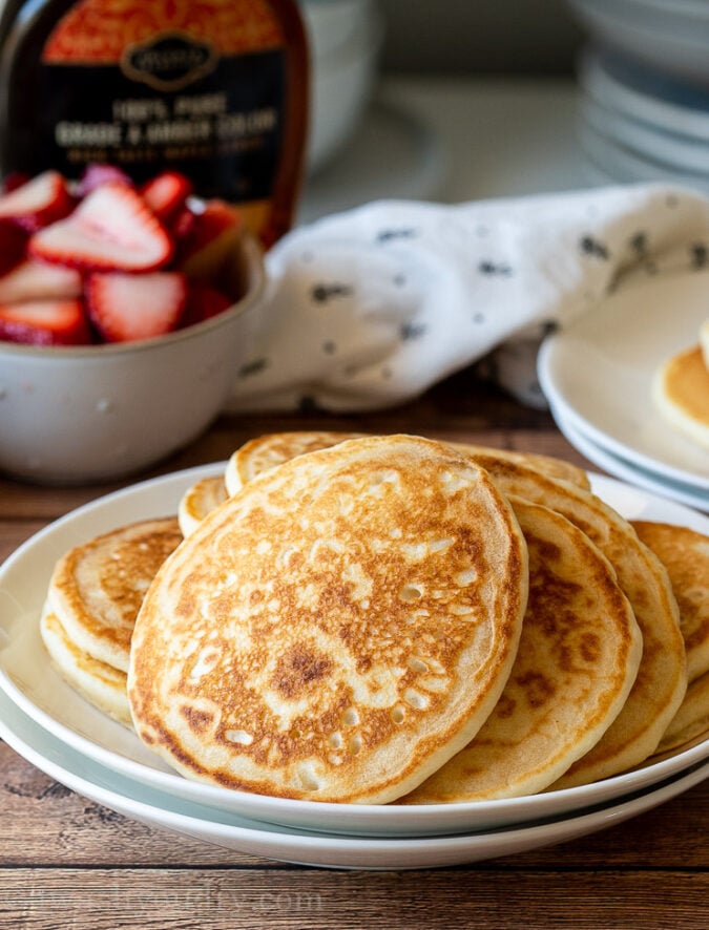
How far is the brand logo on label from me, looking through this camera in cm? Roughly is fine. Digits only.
69

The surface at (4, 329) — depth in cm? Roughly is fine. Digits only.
60

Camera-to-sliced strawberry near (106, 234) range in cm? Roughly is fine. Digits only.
62

